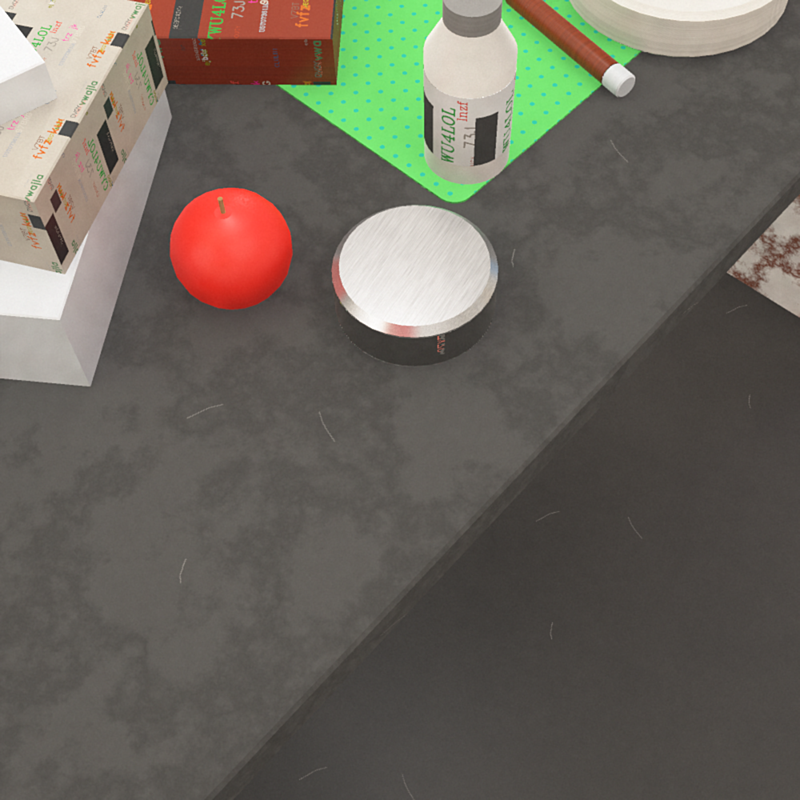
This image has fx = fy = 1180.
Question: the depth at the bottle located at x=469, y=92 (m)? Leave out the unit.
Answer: 0.61

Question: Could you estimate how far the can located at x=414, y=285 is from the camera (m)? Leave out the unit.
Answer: 0.59

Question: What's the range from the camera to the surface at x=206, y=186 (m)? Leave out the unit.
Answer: 0.67

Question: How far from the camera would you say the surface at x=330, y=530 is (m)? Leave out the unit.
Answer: 0.56

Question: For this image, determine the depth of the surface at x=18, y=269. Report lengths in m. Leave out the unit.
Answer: 0.57

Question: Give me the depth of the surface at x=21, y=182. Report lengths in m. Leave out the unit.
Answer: 0.53

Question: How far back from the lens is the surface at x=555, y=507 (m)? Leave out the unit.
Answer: 1.38

